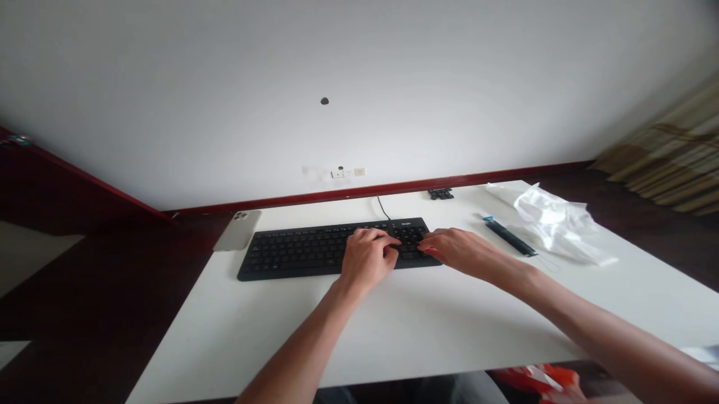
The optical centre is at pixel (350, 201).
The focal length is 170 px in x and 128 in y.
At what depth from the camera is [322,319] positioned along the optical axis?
242mm

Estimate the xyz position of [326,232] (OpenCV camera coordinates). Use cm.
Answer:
(-5.8, 10.1, 42.4)

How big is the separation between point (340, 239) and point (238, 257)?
0.810 ft

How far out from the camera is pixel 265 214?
52.8cm

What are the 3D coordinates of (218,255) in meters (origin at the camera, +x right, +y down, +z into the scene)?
(-0.322, 0.175, 0.423)

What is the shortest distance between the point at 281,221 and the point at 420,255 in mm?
367

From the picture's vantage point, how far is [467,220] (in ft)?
1.40

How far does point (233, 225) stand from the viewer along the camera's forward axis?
0.50 meters

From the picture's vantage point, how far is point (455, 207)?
1.527 ft

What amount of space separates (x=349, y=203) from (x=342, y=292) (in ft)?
1.04

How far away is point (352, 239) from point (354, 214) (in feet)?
0.48

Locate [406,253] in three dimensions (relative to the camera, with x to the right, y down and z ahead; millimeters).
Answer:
(118, 142, 361)

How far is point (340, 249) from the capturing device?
380 millimetres

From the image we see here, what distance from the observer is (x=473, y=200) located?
0.48m

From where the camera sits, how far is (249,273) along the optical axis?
0.36 m

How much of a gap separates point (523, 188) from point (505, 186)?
0.144 feet

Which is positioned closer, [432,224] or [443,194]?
[432,224]

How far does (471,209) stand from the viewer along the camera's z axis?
453 millimetres

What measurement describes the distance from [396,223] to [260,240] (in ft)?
1.11
